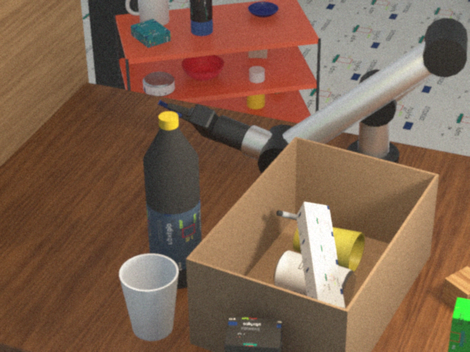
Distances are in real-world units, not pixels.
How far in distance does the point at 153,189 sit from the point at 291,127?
0.41 meters

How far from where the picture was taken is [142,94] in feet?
7.83

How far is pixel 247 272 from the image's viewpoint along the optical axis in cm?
187.5

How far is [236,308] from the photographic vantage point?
1650mm

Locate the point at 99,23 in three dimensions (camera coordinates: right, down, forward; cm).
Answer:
(-42.9, -48.5, 351.4)

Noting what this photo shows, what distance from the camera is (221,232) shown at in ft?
5.68

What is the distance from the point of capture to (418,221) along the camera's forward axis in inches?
69.97

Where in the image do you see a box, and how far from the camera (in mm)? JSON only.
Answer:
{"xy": [319, 254], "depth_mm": 1768}

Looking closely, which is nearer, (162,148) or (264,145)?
(162,148)

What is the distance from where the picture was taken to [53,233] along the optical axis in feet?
6.51

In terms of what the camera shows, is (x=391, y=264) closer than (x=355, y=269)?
Yes

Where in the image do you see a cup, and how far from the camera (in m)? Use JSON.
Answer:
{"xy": [150, 303], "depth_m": 1.693}

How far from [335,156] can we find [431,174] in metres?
0.17

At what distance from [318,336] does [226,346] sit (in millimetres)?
136

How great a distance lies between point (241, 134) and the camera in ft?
6.84

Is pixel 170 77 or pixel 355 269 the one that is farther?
pixel 170 77

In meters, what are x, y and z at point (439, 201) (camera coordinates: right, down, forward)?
(0.378, 0.047, 2.049)

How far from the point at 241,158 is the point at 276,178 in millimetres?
304

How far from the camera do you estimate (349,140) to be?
7.302 feet
